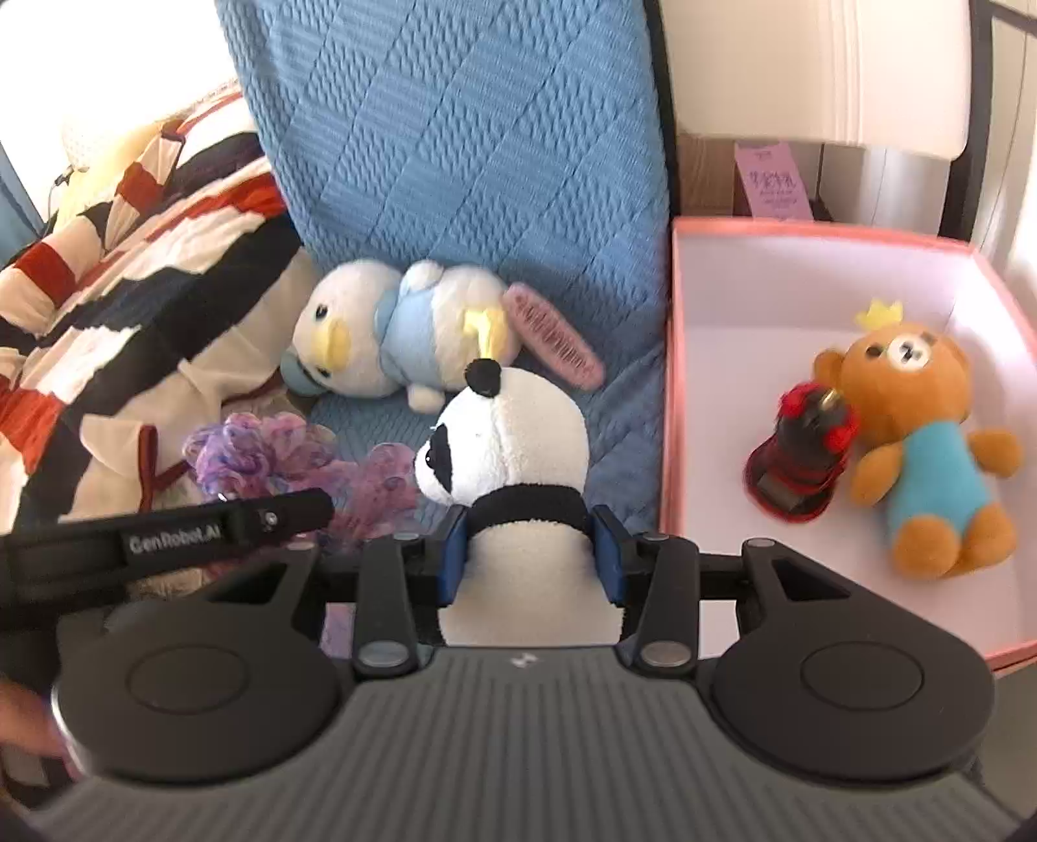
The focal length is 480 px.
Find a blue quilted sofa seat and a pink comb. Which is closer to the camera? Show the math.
Blue quilted sofa seat: at (498, 135), depth ≈ 31.1 cm
Pink comb: at (556, 343), depth ≈ 40.0 cm
Compare the depths: 31.1 < 40.0
Closer to the camera: blue quilted sofa seat
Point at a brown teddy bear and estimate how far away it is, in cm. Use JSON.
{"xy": [905, 378], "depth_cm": 25.5}
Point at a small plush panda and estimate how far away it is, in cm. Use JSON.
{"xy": [505, 451], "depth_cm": 13.2}
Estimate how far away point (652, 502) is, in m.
0.372
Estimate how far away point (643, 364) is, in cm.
42.4
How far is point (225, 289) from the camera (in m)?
0.399
